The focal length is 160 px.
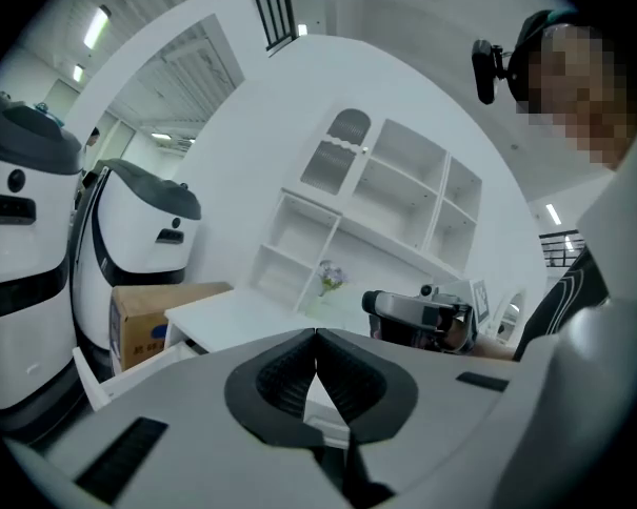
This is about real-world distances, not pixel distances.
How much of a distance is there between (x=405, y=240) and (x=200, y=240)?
133.6 cm

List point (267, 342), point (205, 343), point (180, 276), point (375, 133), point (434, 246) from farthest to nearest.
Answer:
point (434, 246) > point (180, 276) > point (375, 133) > point (205, 343) > point (267, 342)

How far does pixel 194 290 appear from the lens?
1.953ft

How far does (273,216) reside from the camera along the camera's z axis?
2.264 ft

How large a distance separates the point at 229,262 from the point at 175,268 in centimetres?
32.8

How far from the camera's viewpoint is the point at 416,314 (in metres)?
0.148

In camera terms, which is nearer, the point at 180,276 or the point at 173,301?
the point at 173,301

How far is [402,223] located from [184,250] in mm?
1292

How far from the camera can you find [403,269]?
917mm

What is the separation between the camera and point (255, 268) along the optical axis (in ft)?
2.492

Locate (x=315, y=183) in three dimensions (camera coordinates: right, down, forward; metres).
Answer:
(-0.013, -0.320, 0.679)

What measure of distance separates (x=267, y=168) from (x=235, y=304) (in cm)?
87.6

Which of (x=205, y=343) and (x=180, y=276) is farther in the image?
(x=180, y=276)

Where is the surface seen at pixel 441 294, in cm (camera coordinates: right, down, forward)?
(18.0, 5.9, 19.6)

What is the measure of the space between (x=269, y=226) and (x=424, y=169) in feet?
3.456

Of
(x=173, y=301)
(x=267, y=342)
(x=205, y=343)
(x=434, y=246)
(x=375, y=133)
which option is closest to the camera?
(x=267, y=342)

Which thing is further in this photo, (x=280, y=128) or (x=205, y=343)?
(x=280, y=128)

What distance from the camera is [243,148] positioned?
987 millimetres

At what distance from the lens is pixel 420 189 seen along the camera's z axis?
716 millimetres

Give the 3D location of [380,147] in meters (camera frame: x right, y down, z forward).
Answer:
(0.420, -0.715, 0.910)

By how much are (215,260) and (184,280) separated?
12.43 inches

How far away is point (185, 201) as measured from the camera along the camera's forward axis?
60.8cm

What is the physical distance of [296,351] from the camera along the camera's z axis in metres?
0.082
